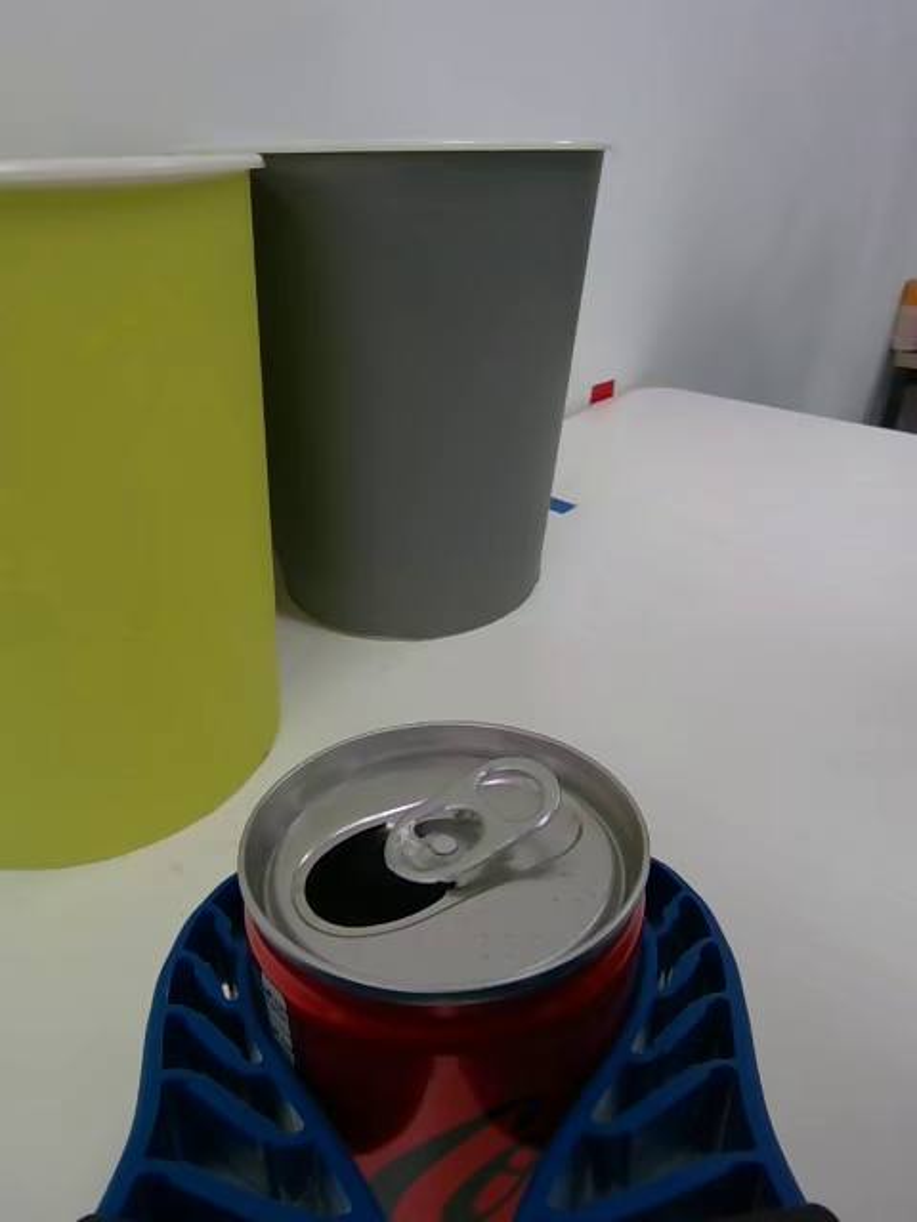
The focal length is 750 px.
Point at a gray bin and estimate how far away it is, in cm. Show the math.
Location: (415, 358)
Edge pixels: (426, 149), (433, 636)
Size in pixels = √((433 - 426)² + (636 - 149)²) = 487 px
Real size ≈ 23.0 cm
Depth = focal length · real size / size in pixels = 750 · 23.0 / 487 = 35.4 cm
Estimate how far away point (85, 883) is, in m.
0.280
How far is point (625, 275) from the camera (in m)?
0.705
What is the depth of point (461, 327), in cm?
32.3
